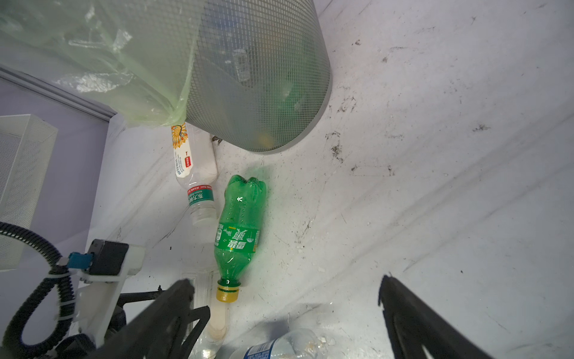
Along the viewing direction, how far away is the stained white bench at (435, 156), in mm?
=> 234mm
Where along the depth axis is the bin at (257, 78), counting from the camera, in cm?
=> 20.6cm
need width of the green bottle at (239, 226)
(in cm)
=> 5.8cm
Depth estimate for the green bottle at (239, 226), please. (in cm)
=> 27.5cm
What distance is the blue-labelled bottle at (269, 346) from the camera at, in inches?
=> 9.1in
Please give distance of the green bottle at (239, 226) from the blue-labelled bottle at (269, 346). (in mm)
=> 133mm
